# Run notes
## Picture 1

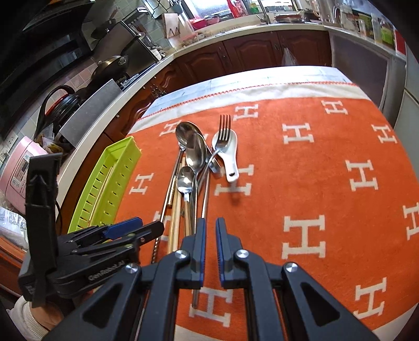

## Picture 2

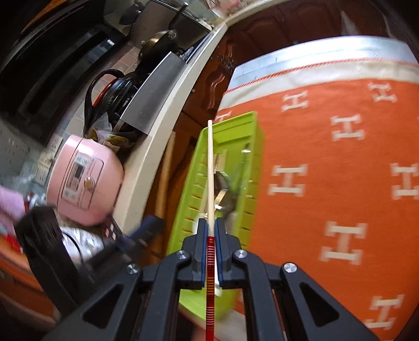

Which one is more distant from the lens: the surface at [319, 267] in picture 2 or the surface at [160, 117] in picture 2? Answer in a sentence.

My answer is the surface at [160, 117] in picture 2.

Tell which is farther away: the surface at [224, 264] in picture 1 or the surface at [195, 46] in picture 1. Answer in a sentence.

It would be the surface at [195, 46] in picture 1.

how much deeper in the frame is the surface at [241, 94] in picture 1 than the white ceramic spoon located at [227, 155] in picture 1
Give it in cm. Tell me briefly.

by 10.0 centimetres

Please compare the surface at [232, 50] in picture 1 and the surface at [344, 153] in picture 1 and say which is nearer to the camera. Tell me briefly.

Should be the surface at [344, 153] in picture 1.

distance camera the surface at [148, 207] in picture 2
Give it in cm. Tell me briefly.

Maybe 34.7 centimetres.

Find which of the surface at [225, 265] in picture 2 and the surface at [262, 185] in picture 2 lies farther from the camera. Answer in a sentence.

The surface at [262, 185] in picture 2 is further.

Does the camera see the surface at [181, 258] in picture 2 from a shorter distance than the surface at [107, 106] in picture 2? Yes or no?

yes

